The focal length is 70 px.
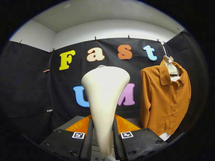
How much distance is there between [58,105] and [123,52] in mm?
1331

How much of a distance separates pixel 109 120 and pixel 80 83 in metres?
0.880

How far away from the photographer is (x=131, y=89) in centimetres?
84.3

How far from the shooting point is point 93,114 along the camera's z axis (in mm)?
108

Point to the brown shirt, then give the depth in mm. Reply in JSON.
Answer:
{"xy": [164, 98], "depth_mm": 302}

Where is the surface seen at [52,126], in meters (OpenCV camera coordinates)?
(-0.965, 0.918, 0.751)

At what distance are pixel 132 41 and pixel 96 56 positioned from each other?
0.602 m

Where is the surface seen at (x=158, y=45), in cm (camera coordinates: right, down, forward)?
(87.6, -69.9, 88.9)

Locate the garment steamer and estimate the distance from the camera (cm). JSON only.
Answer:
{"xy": [105, 100], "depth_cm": 11.1}

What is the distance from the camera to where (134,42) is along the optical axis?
0.903m

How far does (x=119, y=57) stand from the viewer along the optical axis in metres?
0.899

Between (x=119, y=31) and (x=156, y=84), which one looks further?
(x=119, y=31)

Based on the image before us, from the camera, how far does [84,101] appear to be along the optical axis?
88.6 cm

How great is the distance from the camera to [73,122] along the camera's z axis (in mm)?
428

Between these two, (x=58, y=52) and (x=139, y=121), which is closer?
(x=139, y=121)

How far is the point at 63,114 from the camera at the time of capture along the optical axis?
0.900 meters

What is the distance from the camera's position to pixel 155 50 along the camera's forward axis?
884 millimetres

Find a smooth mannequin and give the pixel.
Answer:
(170, 65)

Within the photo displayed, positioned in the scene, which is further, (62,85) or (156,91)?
(62,85)

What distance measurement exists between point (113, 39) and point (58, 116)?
1.677 m
